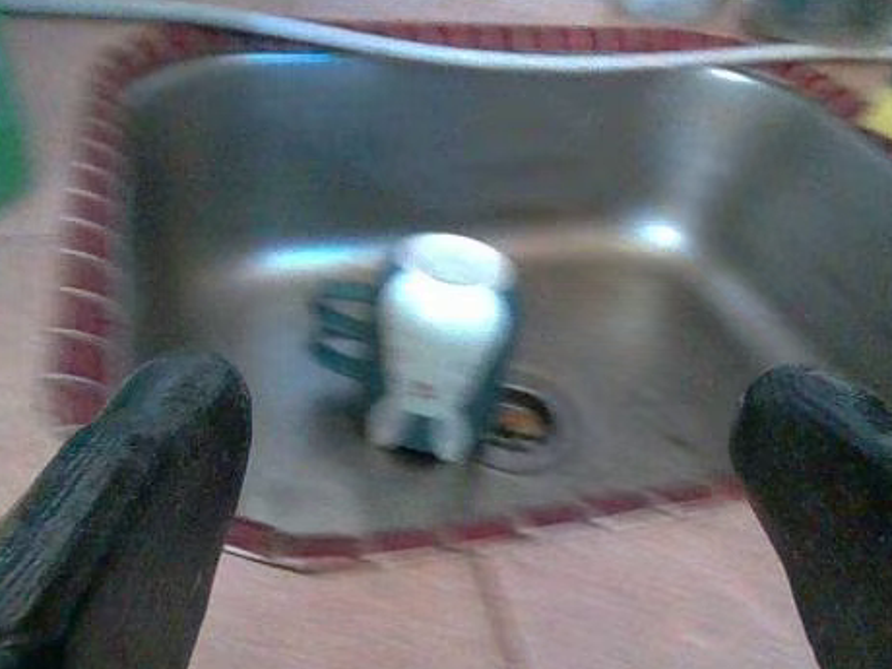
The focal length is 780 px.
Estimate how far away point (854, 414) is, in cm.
8.4
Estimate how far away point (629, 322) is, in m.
0.520
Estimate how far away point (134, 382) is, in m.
0.087
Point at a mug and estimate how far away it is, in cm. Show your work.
Location: (421, 336)
Edge pixels: (385, 447), (432, 233)
Apparent size = √((432 − 385)² + (447 − 233)²) = 219 px
Real size ≈ 11.4 cm
Depth = focal length × real size / apparent size = 780 × 11.4 / 219 = 40.6 cm
